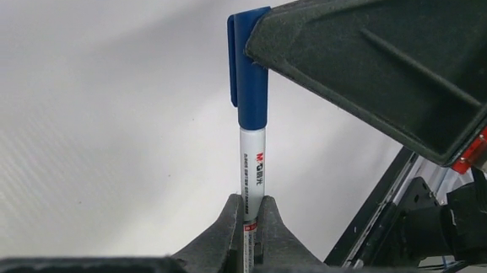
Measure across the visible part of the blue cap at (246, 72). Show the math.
True size: about 4.0 cm
Endpoints: (245, 129), (248, 11)
Size in the image = sqrt((248 - 245)^2 + (129 - 11)^2) = 118 px
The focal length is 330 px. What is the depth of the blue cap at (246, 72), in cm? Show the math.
Depth = focal length * true size / size in the image = 330 * 4.0 / 118 = 11.2 cm
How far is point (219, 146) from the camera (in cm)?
32.4
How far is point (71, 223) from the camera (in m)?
0.235
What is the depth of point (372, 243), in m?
0.409
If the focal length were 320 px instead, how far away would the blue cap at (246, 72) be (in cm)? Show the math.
Depth = focal length * true size / size in the image = 320 * 4.0 / 118 = 10.8 cm
